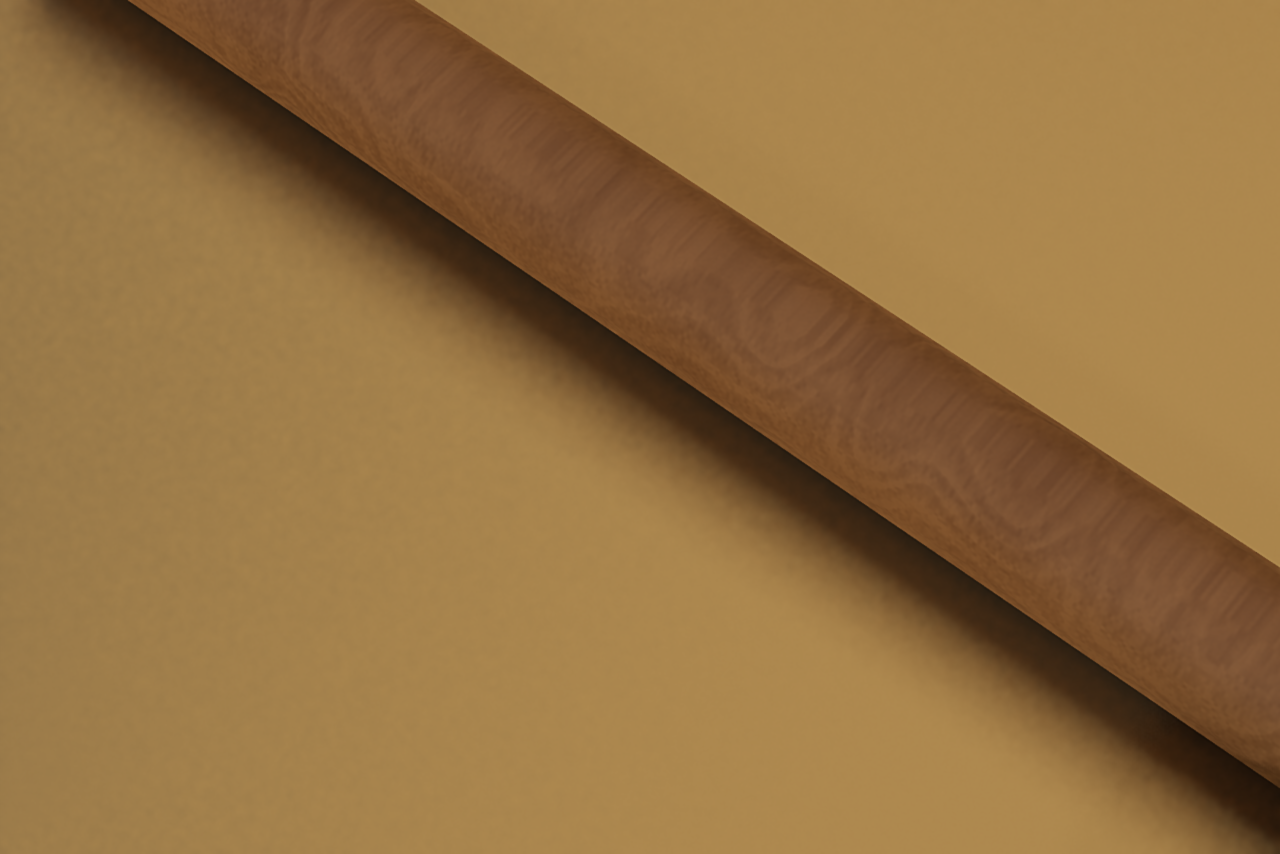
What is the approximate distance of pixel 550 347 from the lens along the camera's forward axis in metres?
0.452

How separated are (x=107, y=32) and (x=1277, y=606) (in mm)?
209

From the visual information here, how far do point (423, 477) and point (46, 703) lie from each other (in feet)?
0.208

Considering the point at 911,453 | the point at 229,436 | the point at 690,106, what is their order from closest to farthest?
the point at 911,453 < the point at 229,436 < the point at 690,106

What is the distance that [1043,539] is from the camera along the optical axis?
1.340 feet

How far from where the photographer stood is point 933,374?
419 mm

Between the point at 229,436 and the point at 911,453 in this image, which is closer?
the point at 911,453

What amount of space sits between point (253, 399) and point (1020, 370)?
115 mm

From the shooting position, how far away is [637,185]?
436mm

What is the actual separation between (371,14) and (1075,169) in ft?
0.368

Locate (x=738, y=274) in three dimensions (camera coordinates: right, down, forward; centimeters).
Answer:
(1.4, -2.2, 42.8)

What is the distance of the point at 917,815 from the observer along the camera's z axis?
0.412m

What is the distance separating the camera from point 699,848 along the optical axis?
0.410 metres

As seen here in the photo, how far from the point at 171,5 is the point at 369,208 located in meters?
0.044

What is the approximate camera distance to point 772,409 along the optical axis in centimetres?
42.6

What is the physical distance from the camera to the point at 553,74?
0.478 meters

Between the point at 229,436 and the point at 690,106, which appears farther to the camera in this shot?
the point at 690,106

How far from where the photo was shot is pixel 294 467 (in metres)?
0.441

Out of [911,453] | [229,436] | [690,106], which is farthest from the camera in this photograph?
[690,106]

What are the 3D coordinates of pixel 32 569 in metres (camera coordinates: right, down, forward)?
(-0.088, 0.021, 0.432)

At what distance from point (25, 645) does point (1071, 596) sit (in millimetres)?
148

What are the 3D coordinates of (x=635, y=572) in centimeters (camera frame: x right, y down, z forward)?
(-0.1, 2.1, 43.2)

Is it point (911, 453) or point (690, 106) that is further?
point (690, 106)
